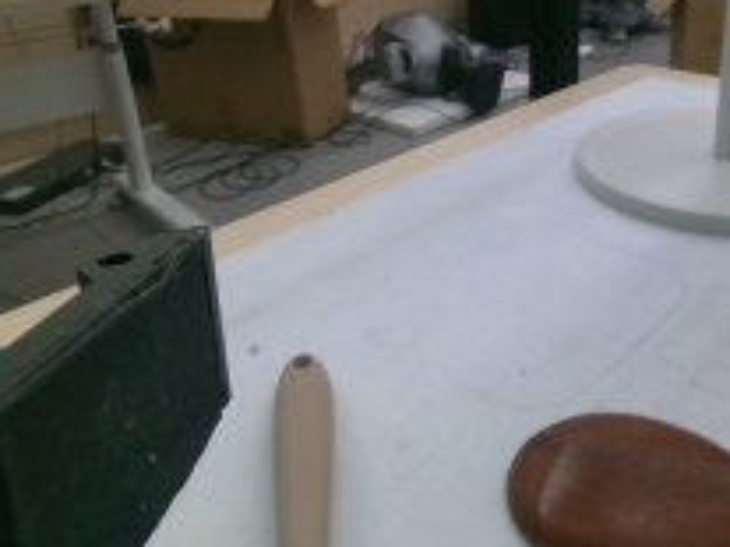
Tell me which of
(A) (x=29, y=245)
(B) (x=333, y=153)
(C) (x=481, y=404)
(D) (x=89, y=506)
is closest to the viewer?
(D) (x=89, y=506)

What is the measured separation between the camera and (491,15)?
323.1cm

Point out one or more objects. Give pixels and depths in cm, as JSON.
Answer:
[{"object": "pale handle", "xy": [301, 499], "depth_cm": 25.9}]

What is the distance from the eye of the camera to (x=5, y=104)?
1880 millimetres

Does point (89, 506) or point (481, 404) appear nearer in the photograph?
point (89, 506)

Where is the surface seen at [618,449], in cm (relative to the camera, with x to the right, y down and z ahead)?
(9.2, 6.4, 27.0)

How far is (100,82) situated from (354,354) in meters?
1.789

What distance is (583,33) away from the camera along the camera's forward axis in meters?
3.443

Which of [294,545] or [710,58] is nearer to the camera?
[294,545]

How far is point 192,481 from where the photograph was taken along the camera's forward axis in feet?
1.013

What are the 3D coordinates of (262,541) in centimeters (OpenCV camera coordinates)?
(-3.3, 9.1, 27.8)

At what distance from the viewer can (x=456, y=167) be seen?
0.548 m

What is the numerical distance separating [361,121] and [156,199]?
2.702 ft

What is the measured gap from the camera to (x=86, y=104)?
1968 mm

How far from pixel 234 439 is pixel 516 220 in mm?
225

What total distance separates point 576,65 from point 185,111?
4.622 feet

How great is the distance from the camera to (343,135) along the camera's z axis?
2472 mm

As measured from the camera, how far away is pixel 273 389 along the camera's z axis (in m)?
0.350
